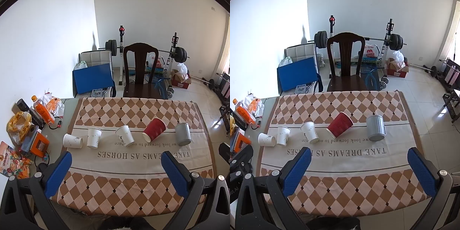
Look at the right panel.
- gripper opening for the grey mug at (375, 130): 85 millimetres
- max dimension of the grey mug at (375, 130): 125 millimetres
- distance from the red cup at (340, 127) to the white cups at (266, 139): 405 millimetres
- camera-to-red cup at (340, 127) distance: 518 millimetres
